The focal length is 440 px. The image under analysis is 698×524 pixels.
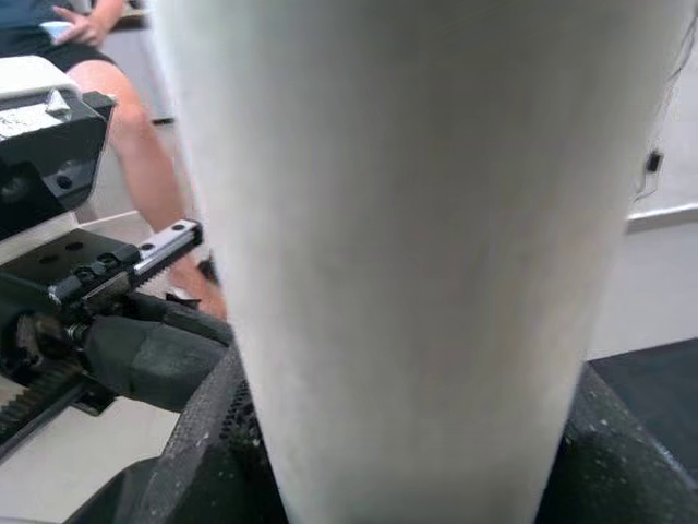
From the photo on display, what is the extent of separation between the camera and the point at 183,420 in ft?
0.22

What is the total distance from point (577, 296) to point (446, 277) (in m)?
0.02

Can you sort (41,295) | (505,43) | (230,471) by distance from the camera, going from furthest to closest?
(41,295) → (230,471) → (505,43)

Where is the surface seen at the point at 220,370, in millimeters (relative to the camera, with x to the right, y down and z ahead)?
(-22, 19, 76)

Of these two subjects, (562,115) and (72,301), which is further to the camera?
(72,301)

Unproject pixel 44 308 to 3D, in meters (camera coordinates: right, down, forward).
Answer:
(-0.101, 0.016, 0.143)

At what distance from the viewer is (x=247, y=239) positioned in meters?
0.05

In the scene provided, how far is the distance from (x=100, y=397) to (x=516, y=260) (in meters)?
0.17

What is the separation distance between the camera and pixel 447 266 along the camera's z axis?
0.05 meters

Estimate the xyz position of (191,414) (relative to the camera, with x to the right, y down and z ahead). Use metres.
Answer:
(-0.024, 0.024, 0.067)

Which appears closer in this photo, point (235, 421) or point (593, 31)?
point (593, 31)

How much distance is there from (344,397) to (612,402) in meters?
0.04

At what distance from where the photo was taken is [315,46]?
0.04 metres

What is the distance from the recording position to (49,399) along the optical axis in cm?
14.7

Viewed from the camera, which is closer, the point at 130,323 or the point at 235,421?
the point at 235,421

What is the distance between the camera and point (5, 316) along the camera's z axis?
0.468 feet

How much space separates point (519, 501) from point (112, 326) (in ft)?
0.47

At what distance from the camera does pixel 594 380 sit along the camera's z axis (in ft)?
0.23

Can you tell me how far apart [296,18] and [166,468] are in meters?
0.06

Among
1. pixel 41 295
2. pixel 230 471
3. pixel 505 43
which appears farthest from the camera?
pixel 41 295

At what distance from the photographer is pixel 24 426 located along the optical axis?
14.2 centimetres

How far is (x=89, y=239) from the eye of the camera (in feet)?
0.54
